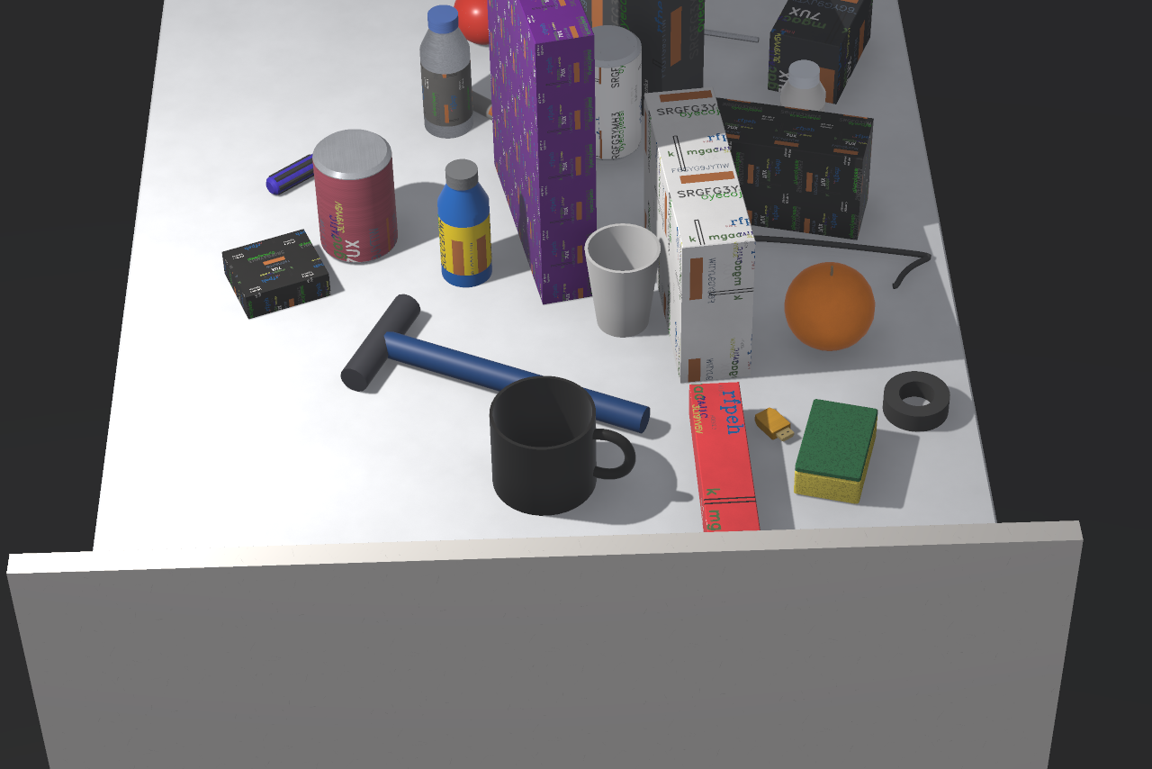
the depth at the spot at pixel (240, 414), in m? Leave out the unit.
2.55
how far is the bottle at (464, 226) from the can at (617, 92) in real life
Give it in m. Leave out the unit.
0.23
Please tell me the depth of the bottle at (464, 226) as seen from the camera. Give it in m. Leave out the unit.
2.62
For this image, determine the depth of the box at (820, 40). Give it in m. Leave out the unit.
2.82
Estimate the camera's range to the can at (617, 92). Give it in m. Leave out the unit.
2.74
